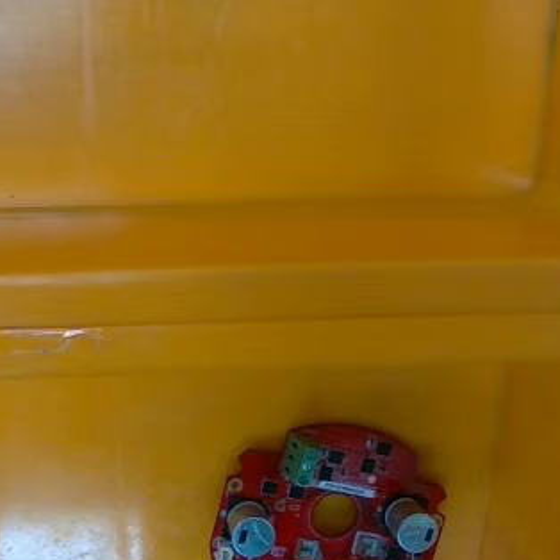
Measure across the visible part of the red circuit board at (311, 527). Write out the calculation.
Physical size: about 8.9 cm
Edges: (220, 507), (434, 556)
Apparent size = sqrt((434 - 220)^2 + (556 - 507)^2) = 220 px
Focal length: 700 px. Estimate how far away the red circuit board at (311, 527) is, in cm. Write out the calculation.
Depth = focal length * physical size / apparent size = 700 * 8.9 / 220 = 28.3 cm
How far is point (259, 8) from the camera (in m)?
0.22
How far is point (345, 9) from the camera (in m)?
0.22
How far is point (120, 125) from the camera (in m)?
0.23
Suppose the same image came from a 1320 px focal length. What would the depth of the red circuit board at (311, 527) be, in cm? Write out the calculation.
Depth = focal length * physical size / apparent size = 1320 * 8.9 / 220 = 53.4 cm
